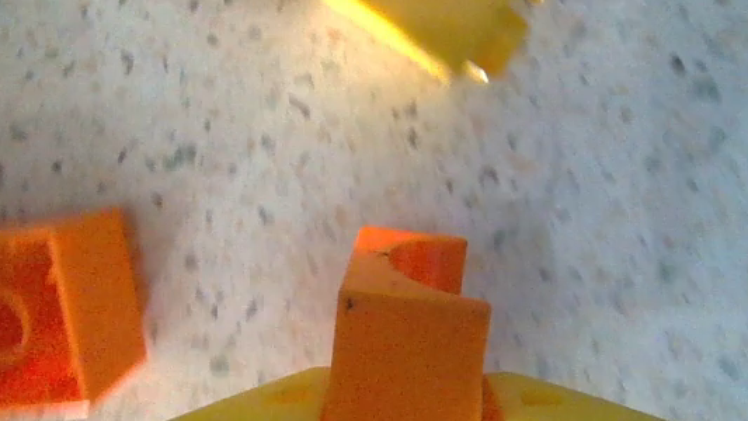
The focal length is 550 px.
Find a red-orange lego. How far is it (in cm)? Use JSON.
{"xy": [47, 301], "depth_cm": 9.2}
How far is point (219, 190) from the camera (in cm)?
10.9
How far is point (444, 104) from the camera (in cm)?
10.4
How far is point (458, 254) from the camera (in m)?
0.11
